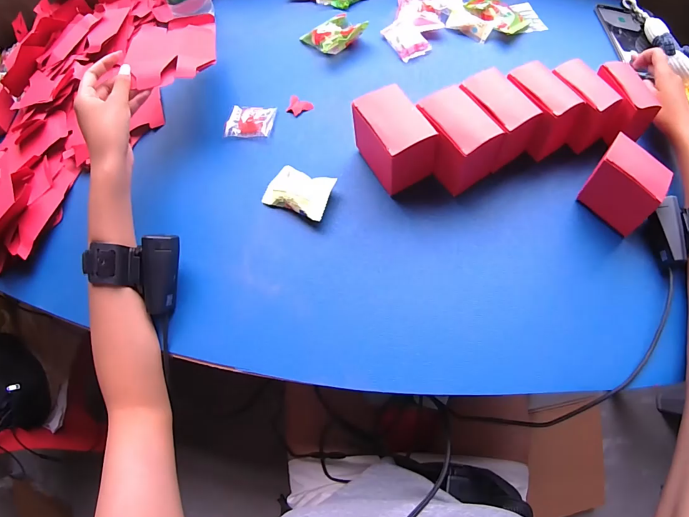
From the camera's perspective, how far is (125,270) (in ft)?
1.016

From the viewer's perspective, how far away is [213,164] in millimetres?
394

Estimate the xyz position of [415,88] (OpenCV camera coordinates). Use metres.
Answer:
(0.078, -0.191, 0.400)

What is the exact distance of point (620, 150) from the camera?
26.1cm

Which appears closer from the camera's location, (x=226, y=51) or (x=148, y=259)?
(x=148, y=259)

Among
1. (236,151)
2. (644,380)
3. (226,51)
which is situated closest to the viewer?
(644,380)

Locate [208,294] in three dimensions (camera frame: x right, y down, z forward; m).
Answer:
(-0.129, 0.036, 0.348)

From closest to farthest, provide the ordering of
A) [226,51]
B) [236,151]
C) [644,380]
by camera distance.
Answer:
[644,380]
[236,151]
[226,51]

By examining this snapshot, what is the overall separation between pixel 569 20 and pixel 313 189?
447 mm

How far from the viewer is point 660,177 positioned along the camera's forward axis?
0.248 meters

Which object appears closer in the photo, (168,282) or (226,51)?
(168,282)

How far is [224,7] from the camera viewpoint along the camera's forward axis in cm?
48.9

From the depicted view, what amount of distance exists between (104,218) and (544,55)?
0.527m

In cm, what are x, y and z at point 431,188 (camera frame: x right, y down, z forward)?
(8.2, -6.6, 35.2)

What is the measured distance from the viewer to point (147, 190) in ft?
1.293

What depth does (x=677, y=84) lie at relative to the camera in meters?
0.276

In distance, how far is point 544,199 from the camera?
0.332 meters

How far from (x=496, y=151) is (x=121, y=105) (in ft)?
1.153

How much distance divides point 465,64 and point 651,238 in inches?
11.63

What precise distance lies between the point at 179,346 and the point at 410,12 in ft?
1.540

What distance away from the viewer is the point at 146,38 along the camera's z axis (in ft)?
1.199

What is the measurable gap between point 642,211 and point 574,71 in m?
0.155

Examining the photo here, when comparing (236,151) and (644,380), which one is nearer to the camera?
(644,380)
